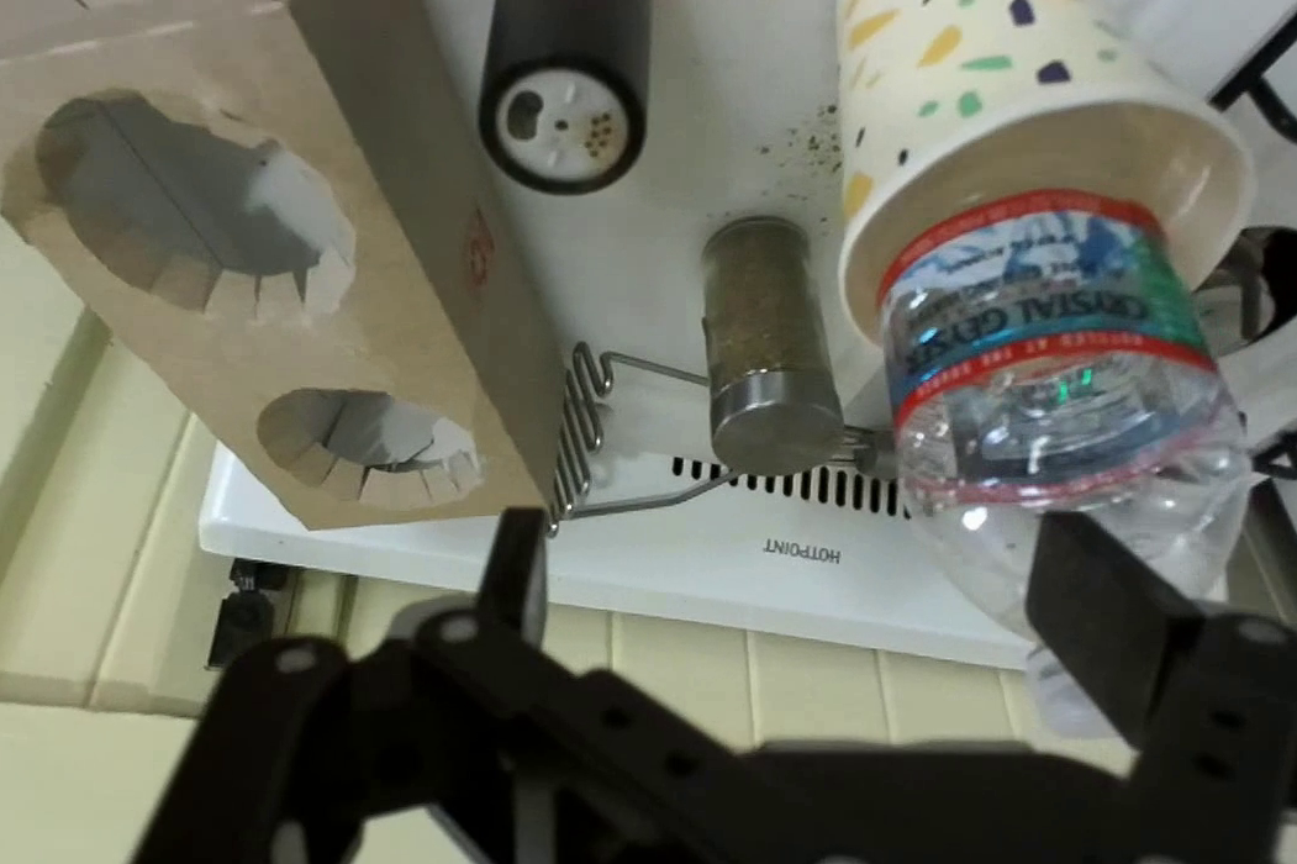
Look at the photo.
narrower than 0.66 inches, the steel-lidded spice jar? Nope
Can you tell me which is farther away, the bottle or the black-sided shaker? The black-sided shaker
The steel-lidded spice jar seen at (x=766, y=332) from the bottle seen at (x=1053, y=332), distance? Roughly 5.7 inches
